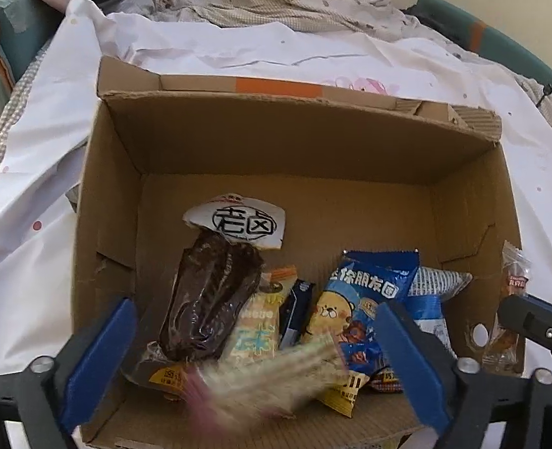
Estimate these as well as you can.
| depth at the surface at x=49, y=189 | 267 mm |
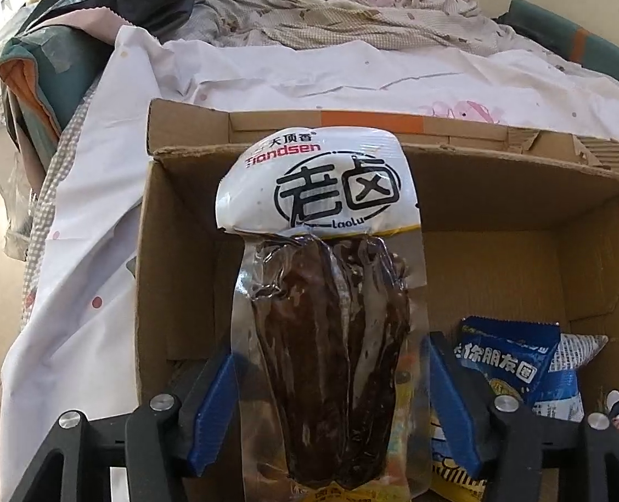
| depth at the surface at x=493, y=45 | 691 mm |
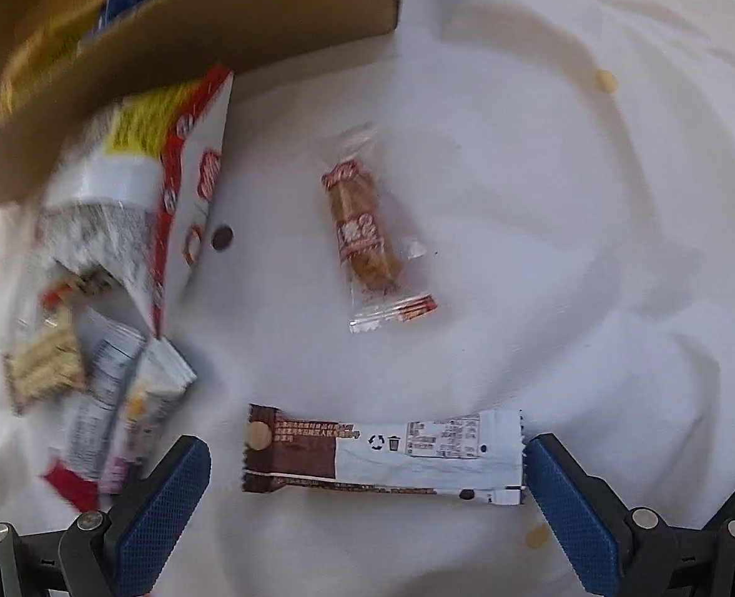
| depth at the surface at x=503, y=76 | 131 mm |
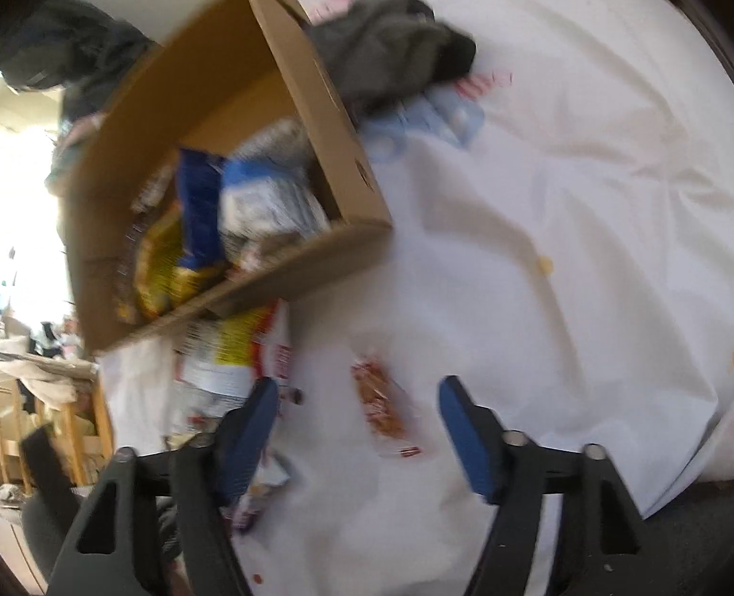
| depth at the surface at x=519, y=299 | 140 mm |
